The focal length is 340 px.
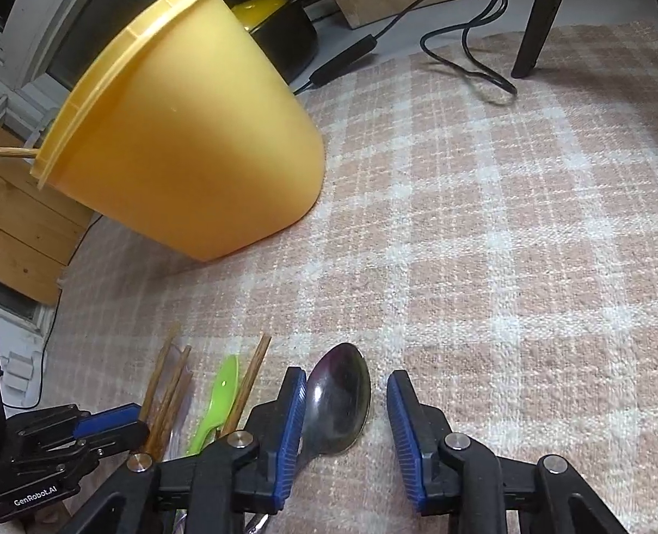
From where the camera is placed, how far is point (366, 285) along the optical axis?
0.156 meters

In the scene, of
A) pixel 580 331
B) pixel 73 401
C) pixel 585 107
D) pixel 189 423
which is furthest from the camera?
pixel 73 401

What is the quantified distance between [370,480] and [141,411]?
0.547 feet

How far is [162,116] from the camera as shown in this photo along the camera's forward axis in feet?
0.391

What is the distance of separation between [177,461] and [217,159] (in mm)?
129

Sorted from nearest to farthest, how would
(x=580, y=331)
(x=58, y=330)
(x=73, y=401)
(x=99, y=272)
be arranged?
(x=580, y=331) < (x=73, y=401) < (x=99, y=272) < (x=58, y=330)

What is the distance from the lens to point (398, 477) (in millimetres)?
108

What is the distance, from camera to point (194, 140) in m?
0.135

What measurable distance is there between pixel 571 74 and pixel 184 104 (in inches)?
8.69

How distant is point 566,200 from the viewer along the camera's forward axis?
12.0 centimetres

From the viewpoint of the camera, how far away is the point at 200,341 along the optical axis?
0.664ft

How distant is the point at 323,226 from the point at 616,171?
16.1 cm

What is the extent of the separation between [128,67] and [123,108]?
19mm

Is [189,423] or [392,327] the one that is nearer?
[392,327]

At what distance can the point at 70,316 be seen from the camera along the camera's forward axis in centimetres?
40.5

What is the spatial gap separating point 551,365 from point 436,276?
6.2 centimetres

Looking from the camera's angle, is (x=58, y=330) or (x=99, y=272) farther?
(x=58, y=330)

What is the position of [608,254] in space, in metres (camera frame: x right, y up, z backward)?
(0.113, 0.008, -0.101)

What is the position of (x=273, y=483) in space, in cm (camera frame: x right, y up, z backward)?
(-1.3, -5.0, -6.5)

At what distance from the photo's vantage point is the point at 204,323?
0.208 m

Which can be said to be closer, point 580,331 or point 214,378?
point 580,331

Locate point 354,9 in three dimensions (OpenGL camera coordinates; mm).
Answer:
(26, 297, -299)

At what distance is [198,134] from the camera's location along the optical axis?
0.438 feet
